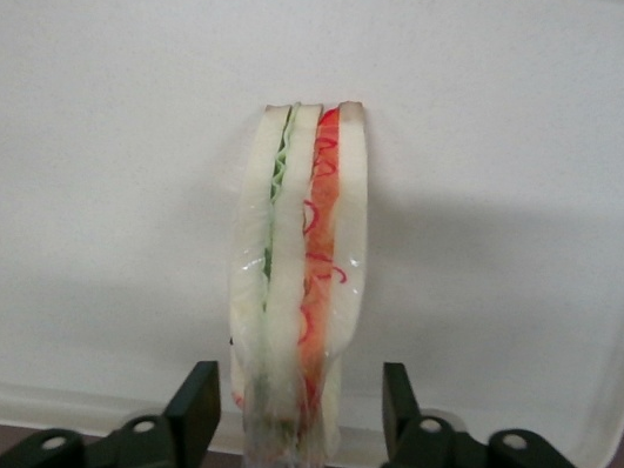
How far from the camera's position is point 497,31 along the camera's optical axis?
202 mm

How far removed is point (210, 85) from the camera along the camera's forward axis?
0.709 ft

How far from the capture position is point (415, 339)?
0.808 ft

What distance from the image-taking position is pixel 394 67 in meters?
0.21

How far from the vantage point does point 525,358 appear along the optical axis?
0.807 feet

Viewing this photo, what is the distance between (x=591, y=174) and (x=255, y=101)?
16.8cm

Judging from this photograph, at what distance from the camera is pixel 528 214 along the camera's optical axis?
8.83 inches

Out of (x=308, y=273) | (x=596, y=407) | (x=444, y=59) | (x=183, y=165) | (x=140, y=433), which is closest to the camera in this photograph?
(x=140, y=433)

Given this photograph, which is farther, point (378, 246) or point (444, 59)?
point (378, 246)

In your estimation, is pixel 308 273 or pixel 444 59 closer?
pixel 308 273

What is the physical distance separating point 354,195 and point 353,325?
0.161 feet

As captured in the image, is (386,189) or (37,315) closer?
(386,189)

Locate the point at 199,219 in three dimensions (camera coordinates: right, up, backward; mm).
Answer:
(-57, 7, -234)

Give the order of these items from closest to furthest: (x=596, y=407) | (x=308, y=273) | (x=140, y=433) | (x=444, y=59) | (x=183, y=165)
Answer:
(x=140, y=433), (x=308, y=273), (x=444, y=59), (x=183, y=165), (x=596, y=407)

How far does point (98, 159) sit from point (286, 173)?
105 millimetres

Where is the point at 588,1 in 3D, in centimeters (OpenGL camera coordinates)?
(12.4, 10.4, -19.7)

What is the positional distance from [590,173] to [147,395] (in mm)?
266

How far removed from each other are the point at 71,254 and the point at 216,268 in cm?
7.6

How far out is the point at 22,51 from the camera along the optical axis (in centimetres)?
21.7

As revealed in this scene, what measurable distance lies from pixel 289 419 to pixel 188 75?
15.8 cm

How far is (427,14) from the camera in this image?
7.96 inches

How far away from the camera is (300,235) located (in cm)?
16.8

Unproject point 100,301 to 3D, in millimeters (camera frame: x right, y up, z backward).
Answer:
(-113, -36, -250)
